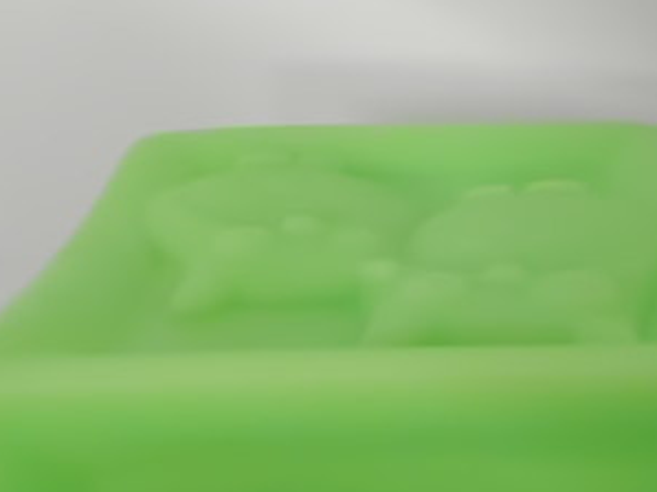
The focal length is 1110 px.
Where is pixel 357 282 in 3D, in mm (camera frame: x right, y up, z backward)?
(2, -3, -83)

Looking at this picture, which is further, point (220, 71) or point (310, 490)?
point (220, 71)

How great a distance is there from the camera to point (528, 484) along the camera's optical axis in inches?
2.86

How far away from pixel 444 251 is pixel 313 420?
20 millimetres

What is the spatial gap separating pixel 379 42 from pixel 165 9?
29 millimetres

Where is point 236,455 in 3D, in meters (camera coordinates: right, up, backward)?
(-0.006, -0.013, -0.073)

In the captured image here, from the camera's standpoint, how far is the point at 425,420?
71 millimetres

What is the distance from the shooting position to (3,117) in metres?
0.157

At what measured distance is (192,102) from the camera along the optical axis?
153 mm

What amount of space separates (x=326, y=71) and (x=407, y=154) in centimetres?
5.1

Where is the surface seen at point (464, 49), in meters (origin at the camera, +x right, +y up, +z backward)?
(0.018, 0.027, -0.148)

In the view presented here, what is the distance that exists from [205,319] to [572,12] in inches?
3.30

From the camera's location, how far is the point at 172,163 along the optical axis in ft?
0.336

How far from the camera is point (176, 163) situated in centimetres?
10.3

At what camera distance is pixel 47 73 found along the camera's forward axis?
0.505 feet

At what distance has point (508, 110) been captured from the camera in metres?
0.151

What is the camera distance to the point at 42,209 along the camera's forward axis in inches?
6.36
